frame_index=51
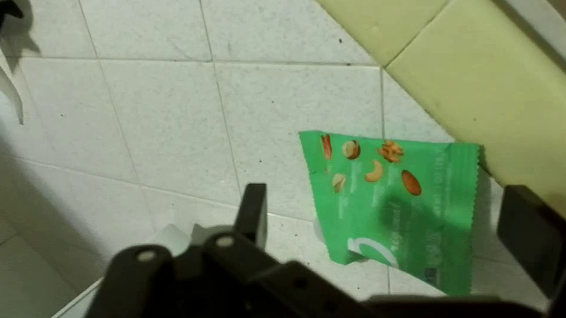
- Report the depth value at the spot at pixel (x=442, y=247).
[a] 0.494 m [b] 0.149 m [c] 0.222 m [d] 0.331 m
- c
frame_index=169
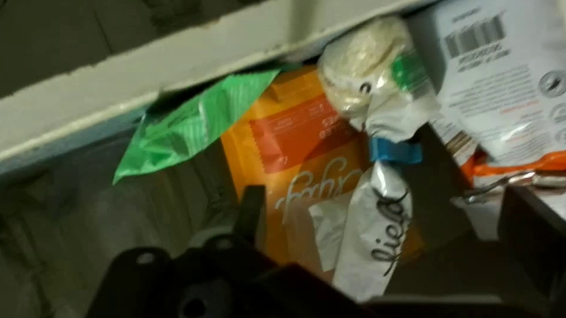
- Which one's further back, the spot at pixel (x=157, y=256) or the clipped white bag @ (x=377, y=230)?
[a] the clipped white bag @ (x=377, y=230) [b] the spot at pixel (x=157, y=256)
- a
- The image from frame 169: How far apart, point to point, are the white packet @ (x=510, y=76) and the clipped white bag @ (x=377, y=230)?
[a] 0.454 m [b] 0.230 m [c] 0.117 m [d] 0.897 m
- c
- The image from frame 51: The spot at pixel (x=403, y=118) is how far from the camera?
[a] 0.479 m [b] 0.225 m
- b
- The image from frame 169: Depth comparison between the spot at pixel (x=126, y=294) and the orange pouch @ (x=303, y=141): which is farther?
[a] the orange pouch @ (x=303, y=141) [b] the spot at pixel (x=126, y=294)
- a
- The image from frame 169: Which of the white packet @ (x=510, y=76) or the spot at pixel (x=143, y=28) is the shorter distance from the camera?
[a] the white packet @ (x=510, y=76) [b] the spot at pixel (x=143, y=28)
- a
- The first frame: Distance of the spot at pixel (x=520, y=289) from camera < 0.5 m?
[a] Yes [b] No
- a
